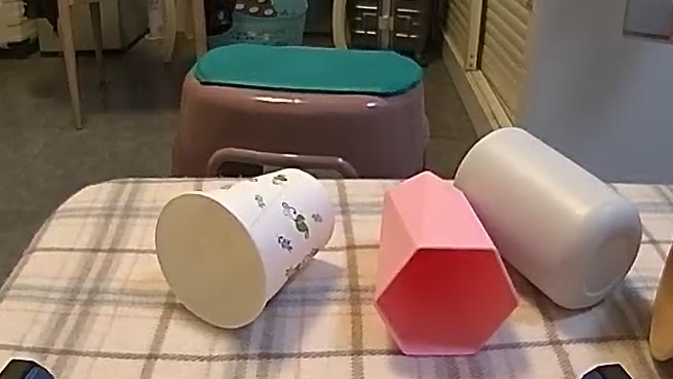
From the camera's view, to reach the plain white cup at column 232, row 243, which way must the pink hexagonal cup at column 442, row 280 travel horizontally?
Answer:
left
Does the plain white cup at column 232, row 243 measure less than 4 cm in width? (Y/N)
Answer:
N
